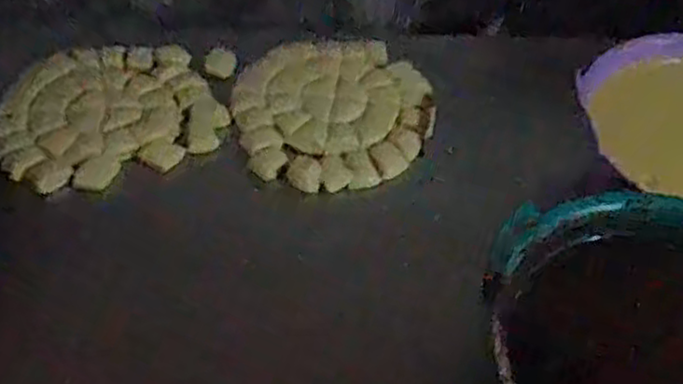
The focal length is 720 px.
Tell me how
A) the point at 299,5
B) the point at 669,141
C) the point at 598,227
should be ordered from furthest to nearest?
the point at 299,5
the point at 669,141
the point at 598,227

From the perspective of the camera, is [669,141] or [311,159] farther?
[311,159]

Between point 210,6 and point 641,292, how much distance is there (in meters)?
0.81

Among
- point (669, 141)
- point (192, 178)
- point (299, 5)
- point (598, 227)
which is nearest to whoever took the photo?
point (598, 227)

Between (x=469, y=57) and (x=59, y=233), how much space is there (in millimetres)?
494

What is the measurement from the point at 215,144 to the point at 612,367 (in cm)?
43.9

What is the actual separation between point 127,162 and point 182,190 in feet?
0.21

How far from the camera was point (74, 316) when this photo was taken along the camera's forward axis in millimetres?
676

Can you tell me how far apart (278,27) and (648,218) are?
2.457ft

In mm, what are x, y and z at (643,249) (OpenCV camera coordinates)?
(245, 47, 584)

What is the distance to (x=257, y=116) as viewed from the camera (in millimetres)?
774

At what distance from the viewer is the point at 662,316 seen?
58.0 cm

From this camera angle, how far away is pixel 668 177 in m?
0.64

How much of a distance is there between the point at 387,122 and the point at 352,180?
8.6 centimetres

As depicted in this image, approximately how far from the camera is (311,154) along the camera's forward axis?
0.75 metres

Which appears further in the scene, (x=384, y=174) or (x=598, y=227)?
(x=384, y=174)

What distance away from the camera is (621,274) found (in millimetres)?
586

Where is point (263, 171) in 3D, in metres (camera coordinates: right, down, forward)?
(-0.080, -0.021, 0.736)

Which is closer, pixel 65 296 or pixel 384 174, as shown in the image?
pixel 65 296

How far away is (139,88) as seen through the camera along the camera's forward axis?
79.2 cm

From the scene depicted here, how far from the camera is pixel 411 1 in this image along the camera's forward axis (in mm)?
1169

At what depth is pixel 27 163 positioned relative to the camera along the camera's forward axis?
0.71m

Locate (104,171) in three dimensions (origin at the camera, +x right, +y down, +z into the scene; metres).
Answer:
(-0.240, -0.021, 0.728)
